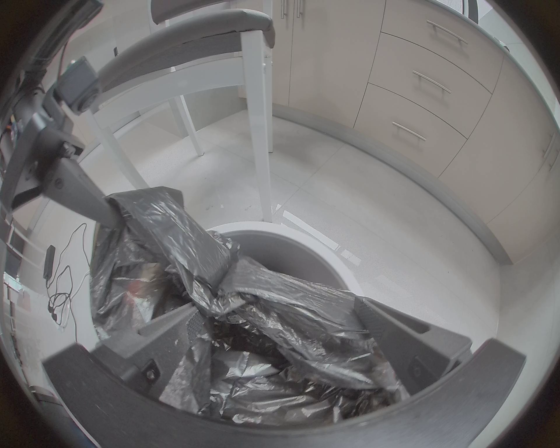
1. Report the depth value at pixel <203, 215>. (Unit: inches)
Around 18.0 inches.
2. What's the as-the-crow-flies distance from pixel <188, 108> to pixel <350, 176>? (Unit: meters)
Around 0.921 meters.
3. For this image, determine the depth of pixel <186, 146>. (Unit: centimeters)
Around 67.4 centimeters.
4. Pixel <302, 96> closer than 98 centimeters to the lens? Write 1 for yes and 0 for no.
1
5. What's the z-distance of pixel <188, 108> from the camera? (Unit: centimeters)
Around 62.7 centimeters.
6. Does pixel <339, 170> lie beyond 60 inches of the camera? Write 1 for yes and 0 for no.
0
